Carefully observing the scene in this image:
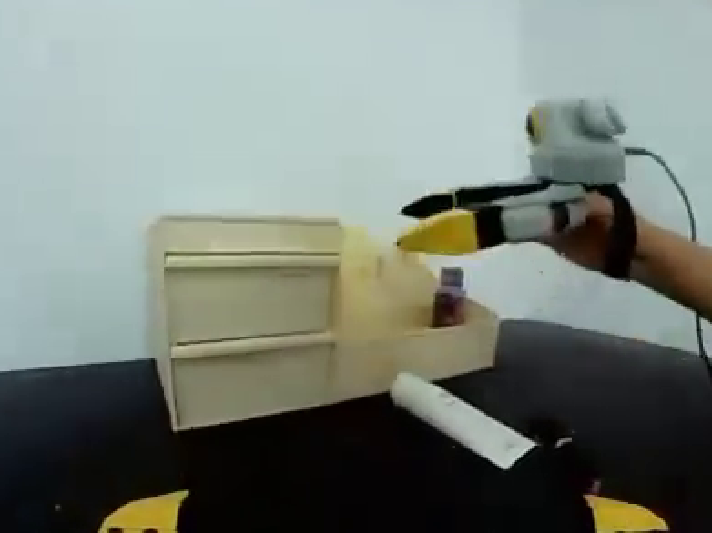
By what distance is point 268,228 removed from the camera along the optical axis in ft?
0.859

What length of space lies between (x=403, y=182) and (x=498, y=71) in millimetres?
383

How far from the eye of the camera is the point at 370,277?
45.0 centimetres

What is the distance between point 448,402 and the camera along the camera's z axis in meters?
0.253

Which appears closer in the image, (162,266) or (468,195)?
(162,266)

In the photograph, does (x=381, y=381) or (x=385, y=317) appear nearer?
(x=381, y=381)

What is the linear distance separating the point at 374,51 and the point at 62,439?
61.9cm

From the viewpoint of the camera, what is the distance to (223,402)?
249 mm

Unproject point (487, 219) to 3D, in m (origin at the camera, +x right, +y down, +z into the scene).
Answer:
(0.079, -0.030, 0.224)

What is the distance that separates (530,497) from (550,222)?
16.4 centimetres

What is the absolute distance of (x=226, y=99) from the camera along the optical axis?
0.431 m

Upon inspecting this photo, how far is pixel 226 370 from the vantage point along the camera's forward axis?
9.82 inches

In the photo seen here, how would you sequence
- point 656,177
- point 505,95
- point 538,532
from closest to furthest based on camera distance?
1. point 538,532
2. point 656,177
3. point 505,95

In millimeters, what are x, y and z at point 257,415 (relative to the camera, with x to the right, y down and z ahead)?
(-74, 108, 264)

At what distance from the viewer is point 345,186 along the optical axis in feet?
1.757

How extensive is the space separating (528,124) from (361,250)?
24.7 cm

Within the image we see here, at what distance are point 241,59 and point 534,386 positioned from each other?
51.7cm

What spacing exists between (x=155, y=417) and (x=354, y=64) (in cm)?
52.2

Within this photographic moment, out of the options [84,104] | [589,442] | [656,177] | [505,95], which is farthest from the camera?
[505,95]

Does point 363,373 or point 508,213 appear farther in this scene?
point 363,373

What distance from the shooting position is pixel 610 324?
0.627 meters

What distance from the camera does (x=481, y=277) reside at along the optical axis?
2.354 feet

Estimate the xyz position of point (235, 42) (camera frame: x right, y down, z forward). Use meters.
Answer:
(-0.157, -0.299, 0.427)
